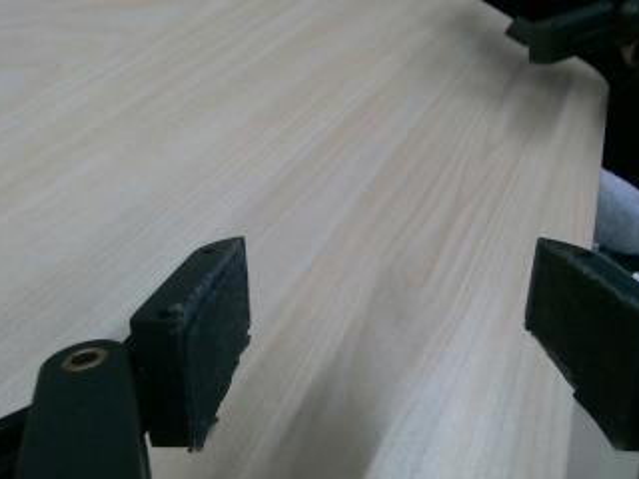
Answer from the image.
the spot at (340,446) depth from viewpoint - 121 mm.
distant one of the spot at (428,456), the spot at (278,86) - The spot at (278,86).
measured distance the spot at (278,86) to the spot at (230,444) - 160 mm.
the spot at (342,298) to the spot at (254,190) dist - 54 mm.
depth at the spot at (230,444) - 114 mm.
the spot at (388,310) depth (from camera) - 152 mm.
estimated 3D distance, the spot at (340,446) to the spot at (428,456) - 27 mm.
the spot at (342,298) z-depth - 150 mm.
